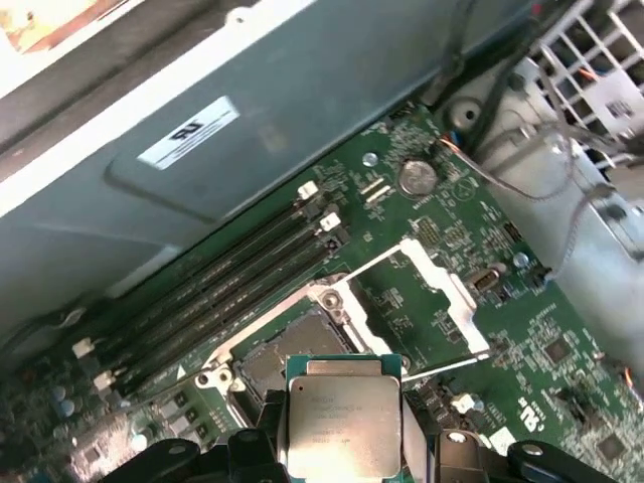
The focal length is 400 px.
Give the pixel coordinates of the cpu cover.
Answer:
(436,273)

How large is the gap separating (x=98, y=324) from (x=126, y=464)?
15.1 cm

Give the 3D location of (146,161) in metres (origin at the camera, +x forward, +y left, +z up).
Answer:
(0.115, 0.051, 0.024)

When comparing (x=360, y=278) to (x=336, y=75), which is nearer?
(x=336, y=75)

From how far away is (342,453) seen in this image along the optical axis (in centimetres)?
14.1

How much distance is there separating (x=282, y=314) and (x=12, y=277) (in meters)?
0.12

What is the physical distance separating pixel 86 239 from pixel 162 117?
6.5 cm

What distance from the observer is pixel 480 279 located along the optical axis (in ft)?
0.68

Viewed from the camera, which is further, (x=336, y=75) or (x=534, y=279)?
(x=534, y=279)

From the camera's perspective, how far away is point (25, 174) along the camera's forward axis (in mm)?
75

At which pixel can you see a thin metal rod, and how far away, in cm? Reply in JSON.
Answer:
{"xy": [442, 367], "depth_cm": 21.5}

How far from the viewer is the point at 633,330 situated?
232mm

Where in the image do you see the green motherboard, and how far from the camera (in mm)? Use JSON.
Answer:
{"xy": [543, 353], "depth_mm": 218}

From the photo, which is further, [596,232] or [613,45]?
[596,232]

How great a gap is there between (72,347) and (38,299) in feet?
0.17

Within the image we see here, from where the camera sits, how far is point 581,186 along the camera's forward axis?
0.779 ft

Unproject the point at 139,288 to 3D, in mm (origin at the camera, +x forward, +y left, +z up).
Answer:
(223, 103, -24)

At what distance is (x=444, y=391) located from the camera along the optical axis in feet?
0.67

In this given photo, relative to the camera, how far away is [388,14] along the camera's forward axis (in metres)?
0.13

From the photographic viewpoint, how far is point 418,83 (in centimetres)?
22.0
